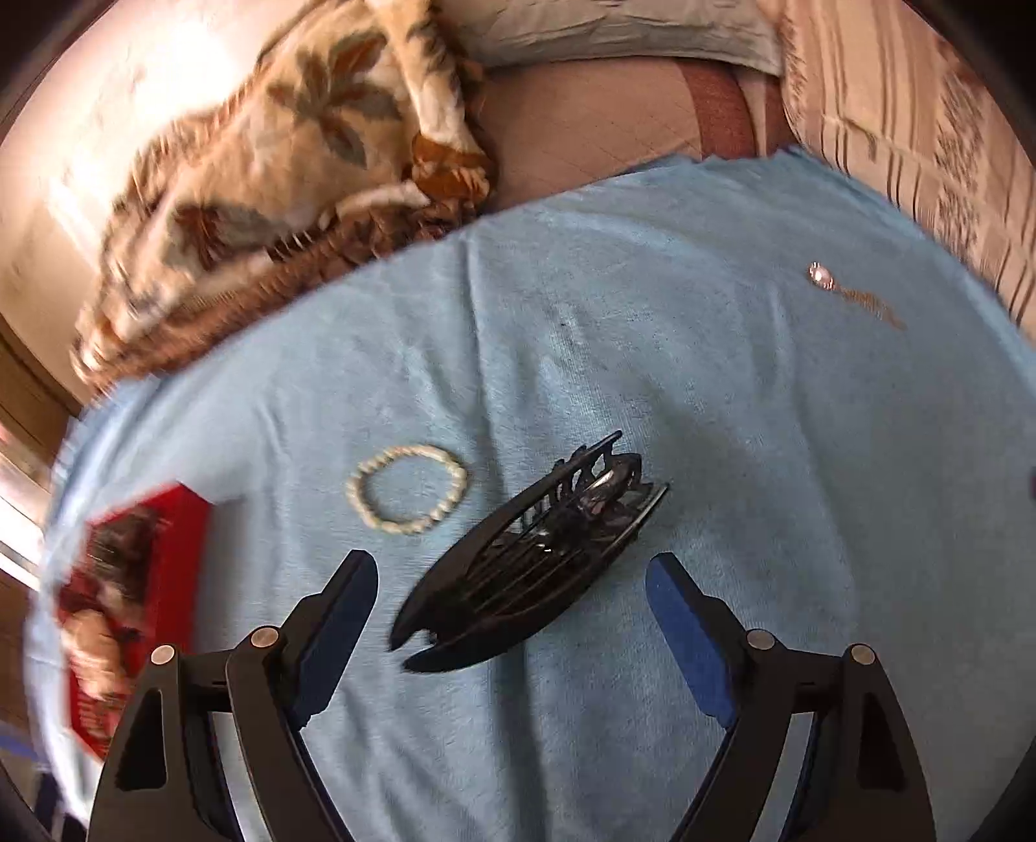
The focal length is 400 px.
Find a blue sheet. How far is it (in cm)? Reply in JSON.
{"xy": [847, 463], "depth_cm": 13.3}
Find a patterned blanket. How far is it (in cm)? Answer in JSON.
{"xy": [343, 153], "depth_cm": 27.6}
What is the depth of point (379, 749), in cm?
12.7
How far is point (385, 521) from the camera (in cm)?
18.9
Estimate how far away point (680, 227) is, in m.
0.256
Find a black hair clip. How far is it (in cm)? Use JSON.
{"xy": [534, 556], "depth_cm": 13.1}
